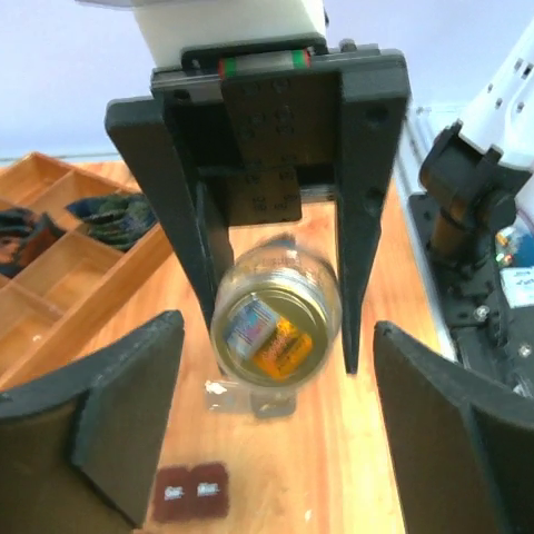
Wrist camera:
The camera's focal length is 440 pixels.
Which direction, left or right, aligns the end effector with the dark cloth located at [10, 238]? Answer: Left
Given the gripper's current pointing direction, how far ahead of the fingertips is the dark cloth located at [10, 238]? Answer: 24.4 centimetres
